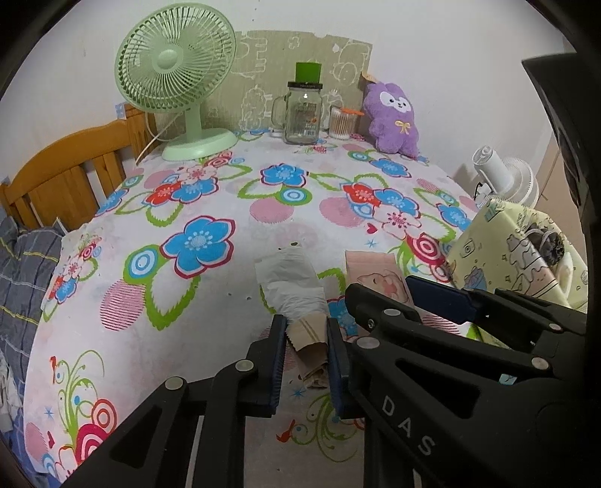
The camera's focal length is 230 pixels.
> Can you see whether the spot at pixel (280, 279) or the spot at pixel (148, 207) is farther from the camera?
The spot at pixel (148, 207)
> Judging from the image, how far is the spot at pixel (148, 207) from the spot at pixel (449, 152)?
Approximately 897 millimeters
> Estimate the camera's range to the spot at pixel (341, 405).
Approximately 66 millimeters
